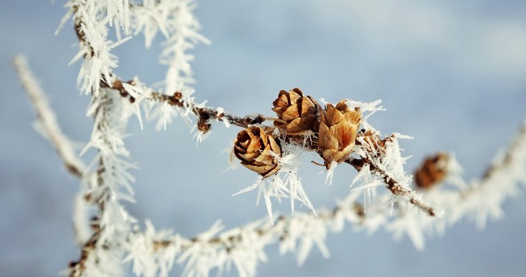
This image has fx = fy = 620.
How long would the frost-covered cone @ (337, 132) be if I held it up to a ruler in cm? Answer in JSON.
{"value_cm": 1.7}
